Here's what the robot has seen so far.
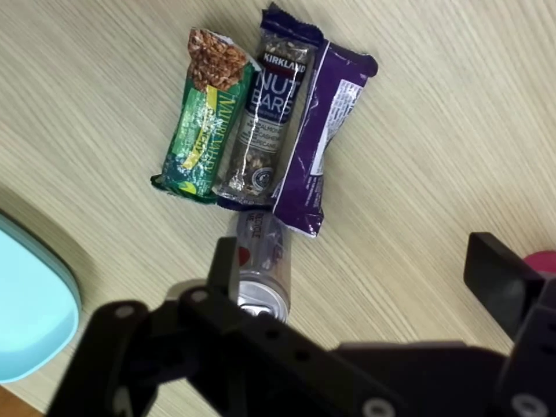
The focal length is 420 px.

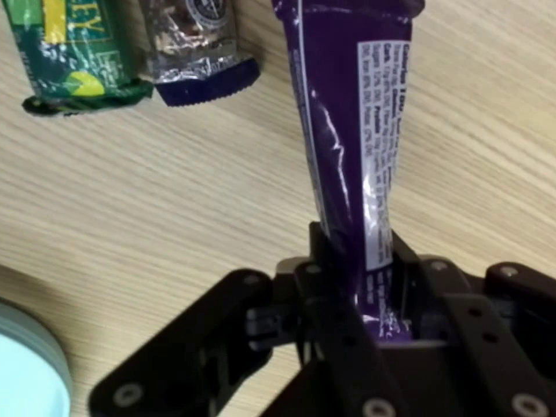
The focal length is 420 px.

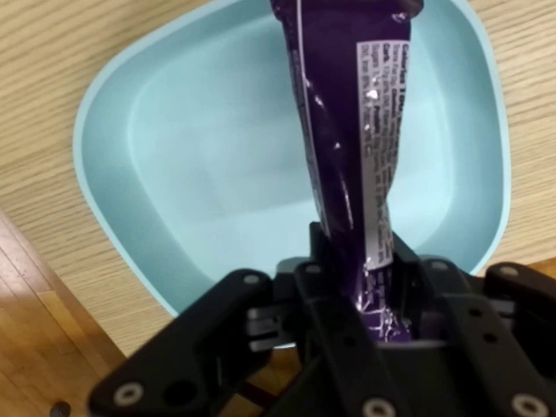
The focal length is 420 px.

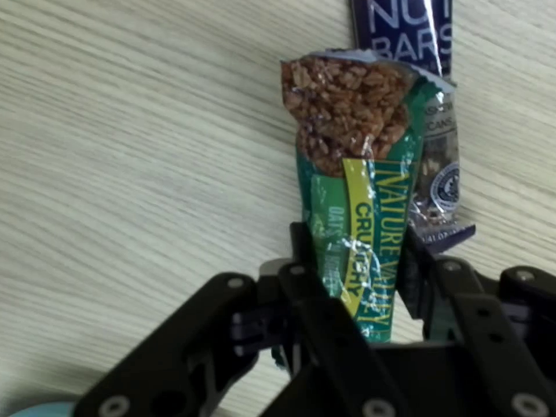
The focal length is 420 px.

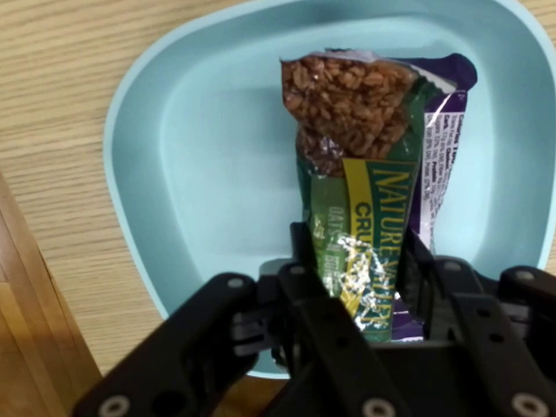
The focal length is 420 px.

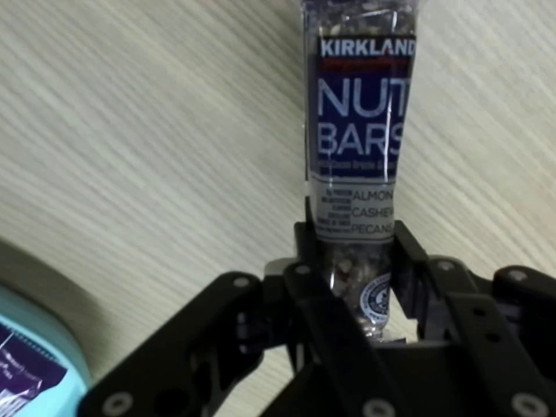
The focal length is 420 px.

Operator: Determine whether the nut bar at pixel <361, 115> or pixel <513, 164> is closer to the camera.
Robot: nut bar at pixel <361, 115>
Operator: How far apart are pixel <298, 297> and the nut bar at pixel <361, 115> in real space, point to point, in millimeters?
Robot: 62
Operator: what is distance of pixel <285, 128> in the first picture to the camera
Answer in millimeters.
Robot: 316
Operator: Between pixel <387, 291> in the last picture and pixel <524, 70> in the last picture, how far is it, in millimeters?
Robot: 126
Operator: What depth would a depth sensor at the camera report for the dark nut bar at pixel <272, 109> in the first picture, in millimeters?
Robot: 302
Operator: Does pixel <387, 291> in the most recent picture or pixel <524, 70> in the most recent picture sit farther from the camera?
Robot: pixel <524, 70> in the most recent picture
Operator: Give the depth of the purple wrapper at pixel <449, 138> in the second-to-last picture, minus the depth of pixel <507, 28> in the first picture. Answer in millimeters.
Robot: -132
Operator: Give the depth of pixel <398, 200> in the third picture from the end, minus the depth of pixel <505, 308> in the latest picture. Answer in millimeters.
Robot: 21
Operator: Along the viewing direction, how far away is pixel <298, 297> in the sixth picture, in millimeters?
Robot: 112
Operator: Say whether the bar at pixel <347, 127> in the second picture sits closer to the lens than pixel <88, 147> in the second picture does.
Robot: yes
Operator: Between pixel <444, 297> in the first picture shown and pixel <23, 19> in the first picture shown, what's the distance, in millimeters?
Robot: 410
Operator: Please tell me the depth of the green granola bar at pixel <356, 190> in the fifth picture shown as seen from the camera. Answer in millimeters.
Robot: 139
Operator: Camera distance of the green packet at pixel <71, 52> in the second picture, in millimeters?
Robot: 153
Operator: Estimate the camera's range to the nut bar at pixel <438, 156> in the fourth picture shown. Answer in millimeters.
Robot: 170
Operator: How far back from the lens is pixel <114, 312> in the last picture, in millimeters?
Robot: 247
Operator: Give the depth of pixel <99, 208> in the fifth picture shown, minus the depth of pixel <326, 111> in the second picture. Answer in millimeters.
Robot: 97
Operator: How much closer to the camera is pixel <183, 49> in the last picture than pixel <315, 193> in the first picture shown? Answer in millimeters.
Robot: 135
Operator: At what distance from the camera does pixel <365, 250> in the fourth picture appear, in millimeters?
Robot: 144
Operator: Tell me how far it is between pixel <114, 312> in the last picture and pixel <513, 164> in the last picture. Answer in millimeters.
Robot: 232
